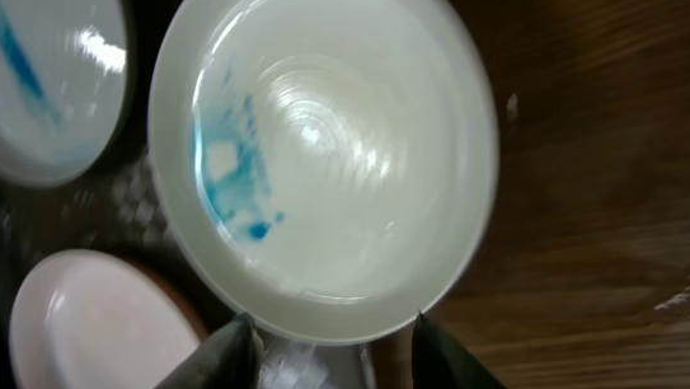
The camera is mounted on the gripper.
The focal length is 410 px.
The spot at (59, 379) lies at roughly 30.6 cm from the camera.
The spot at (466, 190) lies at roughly 20.3 cm from the camera.
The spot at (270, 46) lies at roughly 21.5 cm from the camera.
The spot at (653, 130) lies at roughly 17.9 cm from the camera.
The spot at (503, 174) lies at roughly 19.8 cm from the camera.
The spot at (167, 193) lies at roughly 24.8 cm from the camera.
